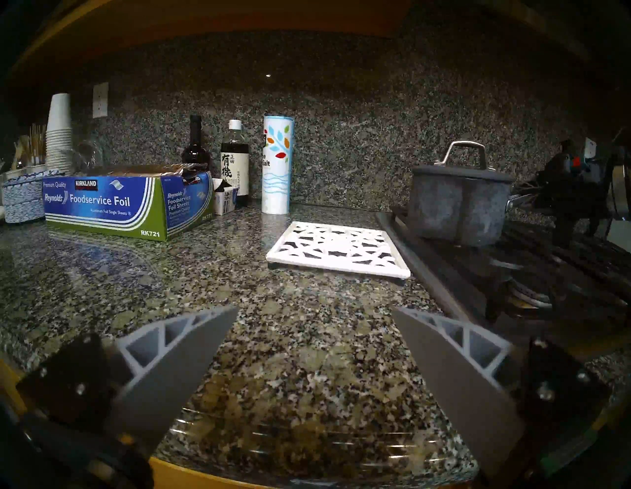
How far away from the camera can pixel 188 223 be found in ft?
1.283

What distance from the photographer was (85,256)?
27.7cm

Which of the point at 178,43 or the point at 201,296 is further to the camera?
the point at 178,43

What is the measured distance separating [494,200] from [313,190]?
0.460 m

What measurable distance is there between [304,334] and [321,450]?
0.090 meters

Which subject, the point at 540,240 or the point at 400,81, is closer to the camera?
the point at 540,240

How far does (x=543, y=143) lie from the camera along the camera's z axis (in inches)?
22.85

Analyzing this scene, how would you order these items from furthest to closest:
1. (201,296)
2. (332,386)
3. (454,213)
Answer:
1. (454,213)
2. (201,296)
3. (332,386)

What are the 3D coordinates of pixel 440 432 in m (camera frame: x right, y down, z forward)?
(0.073, 0.108, 0.119)

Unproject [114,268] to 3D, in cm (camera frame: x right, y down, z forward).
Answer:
(-24.1, 2.8, 25.8)

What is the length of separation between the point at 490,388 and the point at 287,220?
1.584 ft

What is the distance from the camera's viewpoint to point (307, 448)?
111 millimetres

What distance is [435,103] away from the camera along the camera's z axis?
576 mm

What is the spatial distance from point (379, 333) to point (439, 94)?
0.653 metres

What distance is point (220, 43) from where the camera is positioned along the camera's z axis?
1.780ft

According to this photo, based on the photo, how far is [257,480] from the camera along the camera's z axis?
97 millimetres

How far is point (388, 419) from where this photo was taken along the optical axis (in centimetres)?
12.8

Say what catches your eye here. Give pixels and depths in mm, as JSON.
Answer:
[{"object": "pot", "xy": [454, 212], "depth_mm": 315}]
